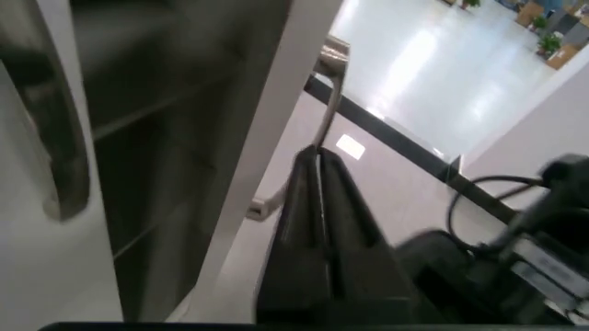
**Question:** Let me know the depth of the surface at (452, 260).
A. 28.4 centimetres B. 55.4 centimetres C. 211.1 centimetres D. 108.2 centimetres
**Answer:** A

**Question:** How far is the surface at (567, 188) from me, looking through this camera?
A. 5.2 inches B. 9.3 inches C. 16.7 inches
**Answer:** B

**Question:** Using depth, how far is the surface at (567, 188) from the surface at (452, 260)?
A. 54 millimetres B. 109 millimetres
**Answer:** B

